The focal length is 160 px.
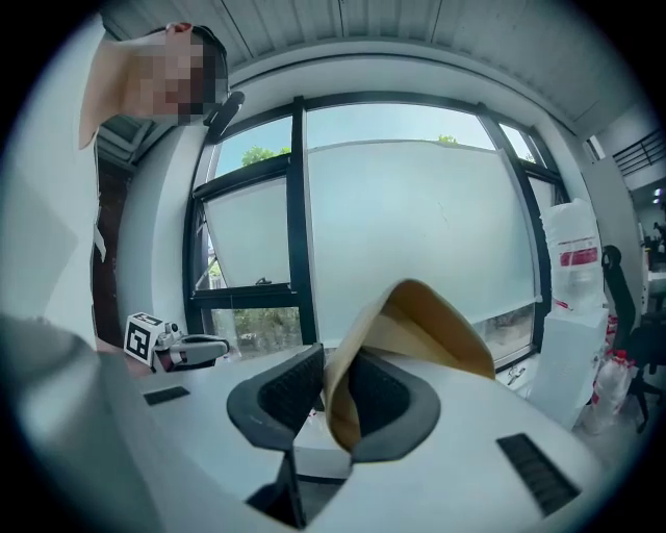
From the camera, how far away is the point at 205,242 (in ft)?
3.272

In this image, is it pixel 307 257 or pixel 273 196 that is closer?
pixel 307 257

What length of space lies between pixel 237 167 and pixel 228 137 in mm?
466

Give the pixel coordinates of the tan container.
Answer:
(416, 319)

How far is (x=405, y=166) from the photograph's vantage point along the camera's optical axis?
84.8 cm

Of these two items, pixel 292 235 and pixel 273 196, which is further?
pixel 273 196

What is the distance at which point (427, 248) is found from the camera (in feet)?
2.652

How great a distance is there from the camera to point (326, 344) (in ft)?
2.717

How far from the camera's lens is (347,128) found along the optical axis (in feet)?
2.983

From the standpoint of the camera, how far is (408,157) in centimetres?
84.9

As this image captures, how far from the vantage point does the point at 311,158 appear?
0.911 metres

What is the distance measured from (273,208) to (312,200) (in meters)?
0.256

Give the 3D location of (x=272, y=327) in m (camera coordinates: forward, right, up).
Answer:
(0.890, -0.386, -0.377)

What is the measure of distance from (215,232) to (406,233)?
126.7 centimetres

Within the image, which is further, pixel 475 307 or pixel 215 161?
pixel 215 161

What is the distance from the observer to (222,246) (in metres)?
0.946

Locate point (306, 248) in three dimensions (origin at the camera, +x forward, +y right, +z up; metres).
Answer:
(0.774, -0.143, 0.089)

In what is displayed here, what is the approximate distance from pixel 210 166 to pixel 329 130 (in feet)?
3.530
